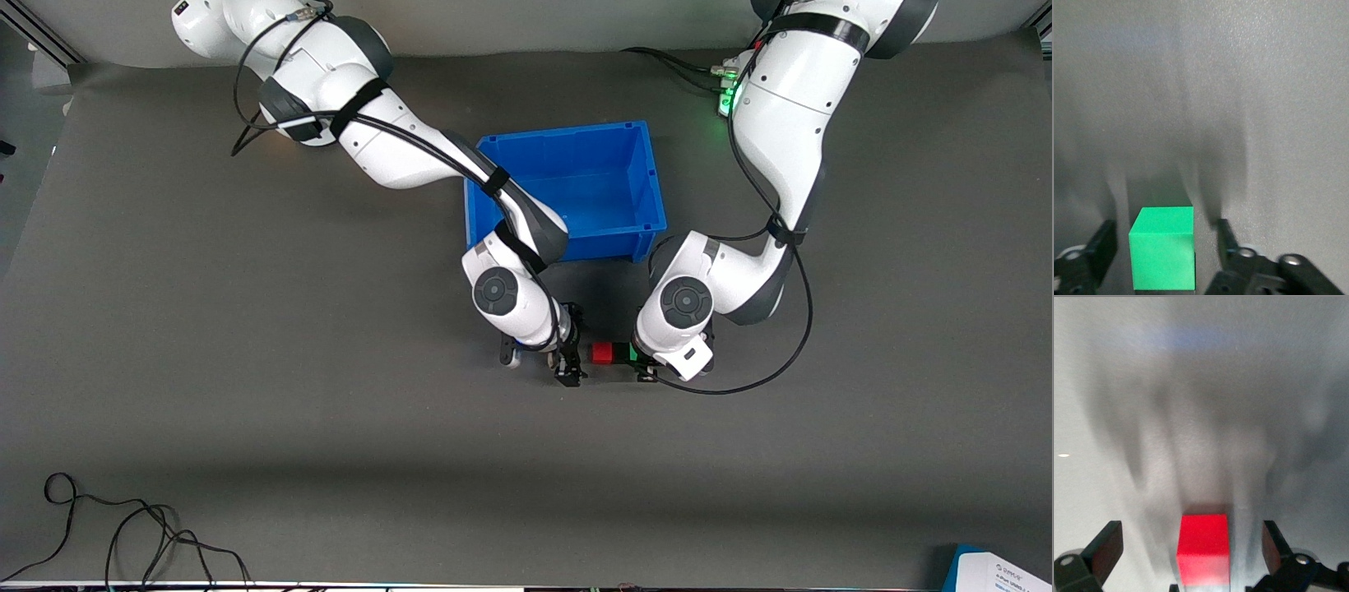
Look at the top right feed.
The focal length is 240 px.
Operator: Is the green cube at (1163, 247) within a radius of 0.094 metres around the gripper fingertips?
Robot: yes
